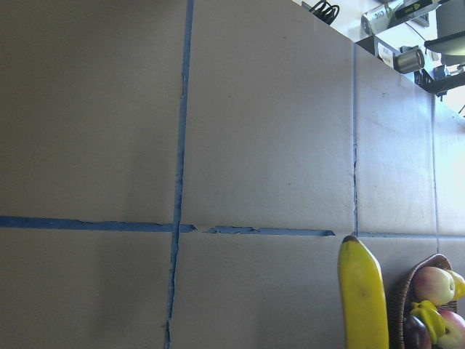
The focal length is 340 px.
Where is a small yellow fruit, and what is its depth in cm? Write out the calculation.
Location: (459, 281)
Edge pixels: (454, 272), (460, 297)
Apparent span = √((460 − 454)² + (297 − 272)²) = 26 px
Physical span ≈ 5.6 cm
Distance from the camera = focal length × physical span / apparent span = 340 × 5.6 / 26 = 73.2 cm
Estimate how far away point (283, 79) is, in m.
0.558
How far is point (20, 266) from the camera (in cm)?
30.1
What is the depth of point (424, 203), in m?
0.868
